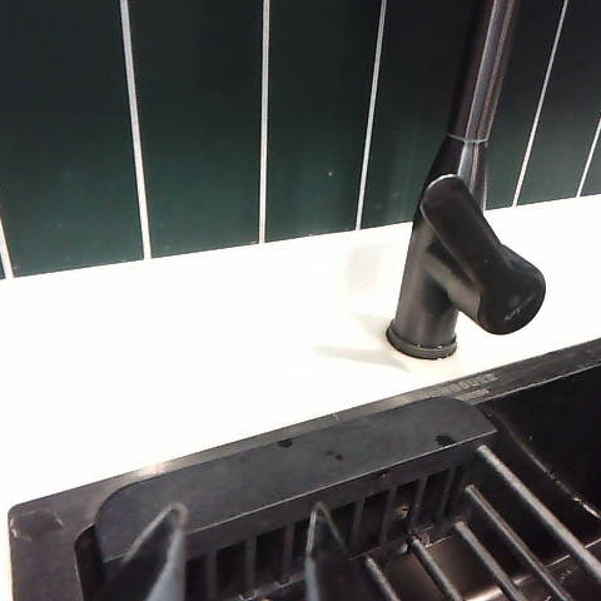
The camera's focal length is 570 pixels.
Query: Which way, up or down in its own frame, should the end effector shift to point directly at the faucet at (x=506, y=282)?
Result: down
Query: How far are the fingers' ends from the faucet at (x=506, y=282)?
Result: 0.232 m
